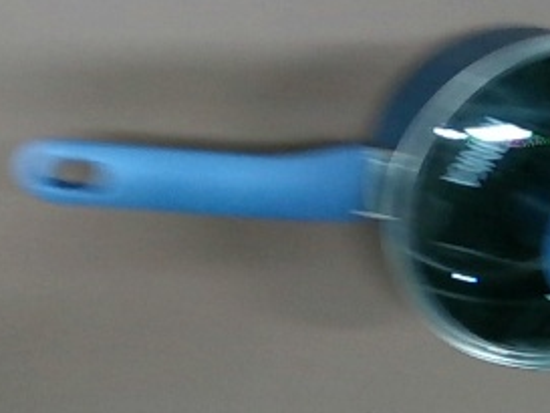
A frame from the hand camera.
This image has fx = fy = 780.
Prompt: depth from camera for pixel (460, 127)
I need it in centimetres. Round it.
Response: Maybe 37 cm.

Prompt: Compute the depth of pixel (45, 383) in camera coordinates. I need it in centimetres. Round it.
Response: The camera is 49 cm from pixel (45, 383).

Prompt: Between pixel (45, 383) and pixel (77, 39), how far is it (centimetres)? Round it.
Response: About 22 cm apart.

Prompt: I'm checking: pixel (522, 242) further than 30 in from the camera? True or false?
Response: False.

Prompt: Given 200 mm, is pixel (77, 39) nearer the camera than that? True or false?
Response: False.

